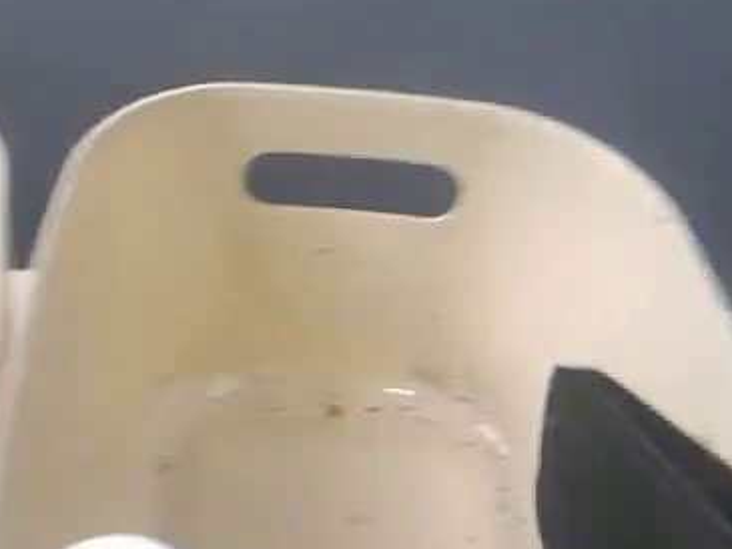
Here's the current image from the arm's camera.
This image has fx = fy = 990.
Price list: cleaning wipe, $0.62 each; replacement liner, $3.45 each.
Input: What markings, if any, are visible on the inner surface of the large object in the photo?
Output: The inner surface bears small dark specks and scuff marks.
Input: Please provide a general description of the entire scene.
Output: A cream-coloured, curved object with a rounded rim and an elongated slot near its top fills most of the view against a plain grey-blue background. A dark, angular part, apparently belonging to the gripper, extends in from the lower right. The edge of a white, rounded item is visible at the bottom left.
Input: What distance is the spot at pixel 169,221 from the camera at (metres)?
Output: I'd estimate 0.33 m.
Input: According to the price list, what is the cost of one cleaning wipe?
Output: $0.62
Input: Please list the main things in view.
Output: Cream object with slot, black gripper part, white rounded item
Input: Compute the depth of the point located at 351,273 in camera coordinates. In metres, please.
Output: The depth is 0.37 m.
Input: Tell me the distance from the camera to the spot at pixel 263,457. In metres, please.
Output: Its depth is about 0.38 m.
